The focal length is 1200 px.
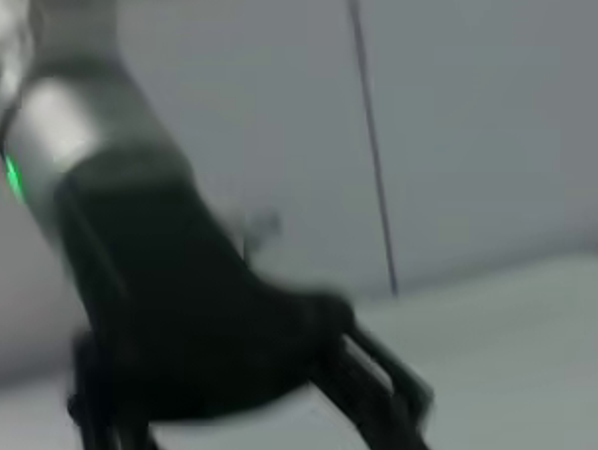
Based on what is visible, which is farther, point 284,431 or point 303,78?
point 303,78

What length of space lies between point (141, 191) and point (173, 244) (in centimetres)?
3.1

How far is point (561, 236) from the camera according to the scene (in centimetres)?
95.2

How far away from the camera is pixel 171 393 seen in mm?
330

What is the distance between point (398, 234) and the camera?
917mm

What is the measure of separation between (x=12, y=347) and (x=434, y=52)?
37.2 centimetres

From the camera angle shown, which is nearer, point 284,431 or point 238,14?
point 284,431

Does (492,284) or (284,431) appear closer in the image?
(284,431)

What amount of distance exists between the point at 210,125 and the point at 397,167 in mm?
145

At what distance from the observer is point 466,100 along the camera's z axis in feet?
2.948

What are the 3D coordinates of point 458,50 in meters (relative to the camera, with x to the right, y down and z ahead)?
(0.117, -0.128, 0.885)

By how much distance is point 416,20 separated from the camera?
2.855ft

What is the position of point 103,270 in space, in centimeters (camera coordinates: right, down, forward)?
(-5.8, 1.4, 35.7)

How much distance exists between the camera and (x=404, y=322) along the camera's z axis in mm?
783

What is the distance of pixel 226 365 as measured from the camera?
1.088ft

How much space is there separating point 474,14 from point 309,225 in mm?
195

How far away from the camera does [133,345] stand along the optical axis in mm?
331

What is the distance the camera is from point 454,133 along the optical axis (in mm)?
904

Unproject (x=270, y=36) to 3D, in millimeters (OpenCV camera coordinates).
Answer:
(-20, -132, 849)

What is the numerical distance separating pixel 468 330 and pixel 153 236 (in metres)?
0.423
